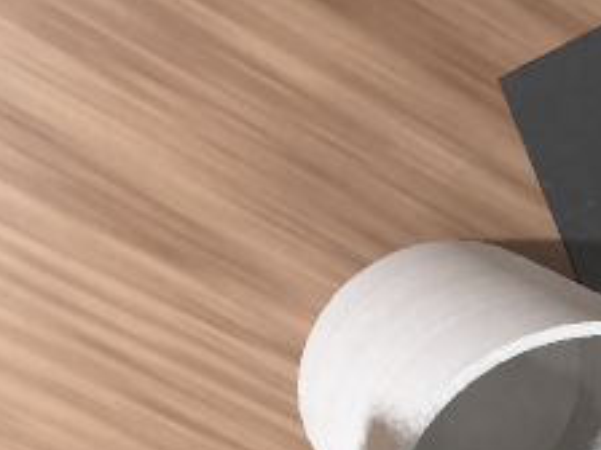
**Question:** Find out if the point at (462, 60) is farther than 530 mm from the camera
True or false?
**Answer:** false

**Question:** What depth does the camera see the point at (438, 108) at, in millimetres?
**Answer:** 301 mm

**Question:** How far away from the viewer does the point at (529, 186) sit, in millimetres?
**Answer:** 311 mm

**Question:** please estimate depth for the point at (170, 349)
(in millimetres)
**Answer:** 297 mm

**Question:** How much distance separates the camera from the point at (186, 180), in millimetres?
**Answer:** 289 mm

